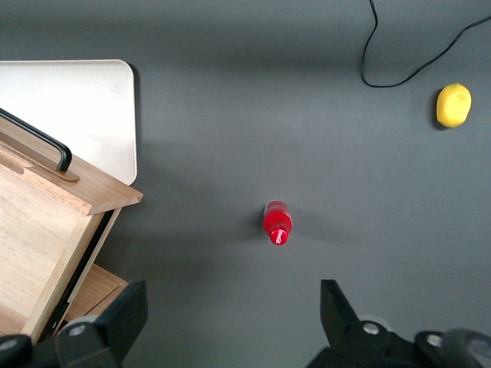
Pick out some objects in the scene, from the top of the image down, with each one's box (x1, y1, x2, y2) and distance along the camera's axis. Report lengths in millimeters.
1. white tray: [0, 60, 137, 185]; 632 mm
2. yellow lemon: [437, 84, 471, 128]; 555 mm
3. wooden cabinet: [0, 117, 143, 341]; 448 mm
4. red bottle: [263, 200, 292, 246]; 490 mm

